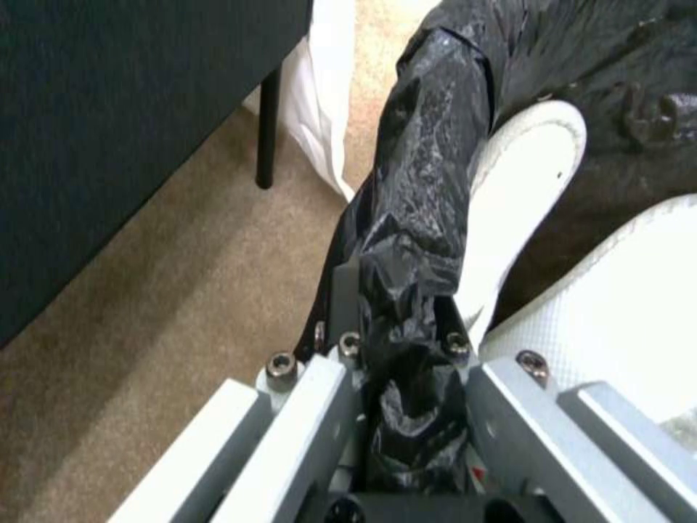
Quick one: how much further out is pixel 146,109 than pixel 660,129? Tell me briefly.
That's about 6.5 cm.
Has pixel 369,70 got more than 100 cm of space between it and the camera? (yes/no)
no
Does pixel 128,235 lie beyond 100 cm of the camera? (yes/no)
no
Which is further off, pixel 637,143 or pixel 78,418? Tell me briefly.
Pixel 78,418 is farther.
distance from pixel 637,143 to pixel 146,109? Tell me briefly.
Estimated: 28.1 cm.
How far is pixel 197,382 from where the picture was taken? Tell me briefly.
About 40.6 cm.
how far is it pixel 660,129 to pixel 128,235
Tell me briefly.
About 51.3 cm apart.
